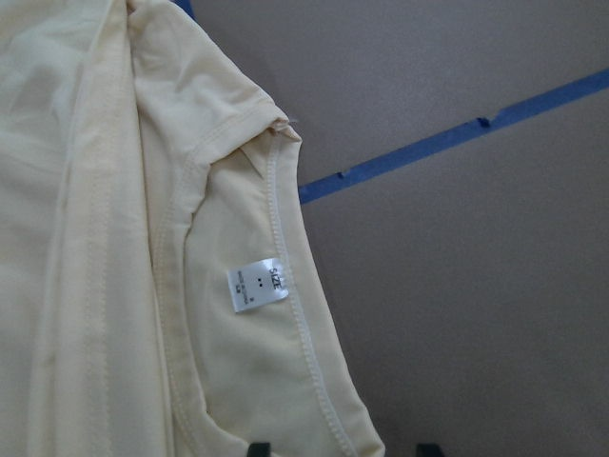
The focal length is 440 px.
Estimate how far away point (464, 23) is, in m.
0.244
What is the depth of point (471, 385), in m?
0.173
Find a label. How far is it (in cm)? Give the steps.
Pixel: (257, 285)
Edge pixels: (231, 292), (283, 276)
Size in pixels = sqrt((283 - 231)**2 + (292 - 276)**2) = 54 px
Physical size ~ 2.6 cm
Depth = focal length * physical size / size in pixels = 440 * 2.6 / 54 = 21.2 cm
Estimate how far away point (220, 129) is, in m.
0.224
